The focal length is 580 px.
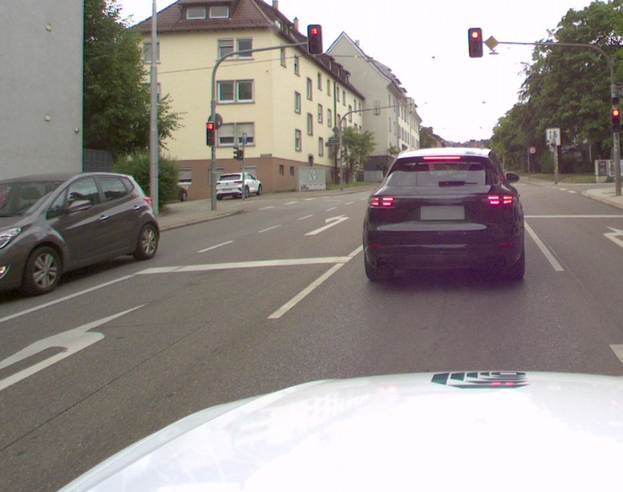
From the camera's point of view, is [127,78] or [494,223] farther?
[127,78]

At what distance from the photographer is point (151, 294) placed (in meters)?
8.00

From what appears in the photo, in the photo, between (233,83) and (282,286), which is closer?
(282,286)

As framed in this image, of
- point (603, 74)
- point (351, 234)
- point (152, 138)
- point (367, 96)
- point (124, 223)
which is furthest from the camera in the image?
point (367, 96)

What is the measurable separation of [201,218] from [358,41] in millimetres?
60915

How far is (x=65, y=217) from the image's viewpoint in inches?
371

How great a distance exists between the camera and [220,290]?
25.1 feet

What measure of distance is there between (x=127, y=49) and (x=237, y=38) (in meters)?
18.2

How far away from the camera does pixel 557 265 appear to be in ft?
24.6

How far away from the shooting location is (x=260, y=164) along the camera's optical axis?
133 feet

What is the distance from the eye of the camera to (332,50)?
69.7m

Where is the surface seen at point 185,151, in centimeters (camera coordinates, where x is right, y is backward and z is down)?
(-794, -4192, -649)

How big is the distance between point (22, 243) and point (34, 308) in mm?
1352

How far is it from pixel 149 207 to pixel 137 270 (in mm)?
1703

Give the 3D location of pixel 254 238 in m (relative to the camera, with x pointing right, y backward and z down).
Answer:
(-1.08, -13.22, -0.22)

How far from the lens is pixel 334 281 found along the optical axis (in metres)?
7.57

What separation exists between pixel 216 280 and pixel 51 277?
7.62 ft

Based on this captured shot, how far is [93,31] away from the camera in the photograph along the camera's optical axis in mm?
23444

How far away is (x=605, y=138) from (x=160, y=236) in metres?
37.8

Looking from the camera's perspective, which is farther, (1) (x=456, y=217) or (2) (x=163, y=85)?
(2) (x=163, y=85)

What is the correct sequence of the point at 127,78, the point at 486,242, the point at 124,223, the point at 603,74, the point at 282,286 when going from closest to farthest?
the point at 486,242 < the point at 282,286 < the point at 124,223 < the point at 127,78 < the point at 603,74

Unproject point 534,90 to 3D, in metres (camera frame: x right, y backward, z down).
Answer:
(19.57, -47.13, -13.39)

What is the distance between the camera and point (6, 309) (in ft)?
27.0
